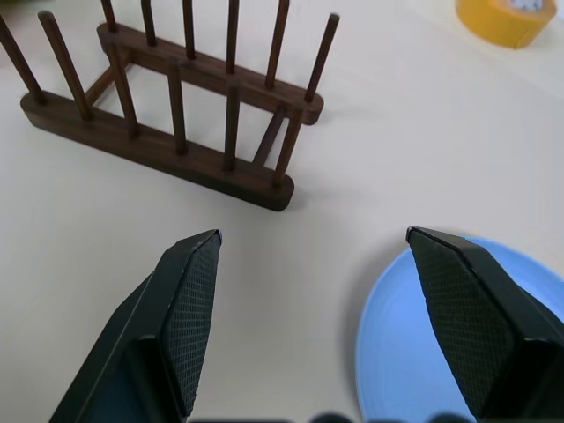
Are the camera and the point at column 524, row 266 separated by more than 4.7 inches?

yes

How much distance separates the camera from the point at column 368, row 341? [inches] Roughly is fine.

9 inches

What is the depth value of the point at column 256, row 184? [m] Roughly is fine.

0.25 meters

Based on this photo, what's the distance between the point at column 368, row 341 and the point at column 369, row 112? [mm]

211 millimeters

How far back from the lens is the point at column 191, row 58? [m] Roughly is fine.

0.30 meters

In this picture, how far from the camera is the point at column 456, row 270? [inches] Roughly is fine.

3 inches

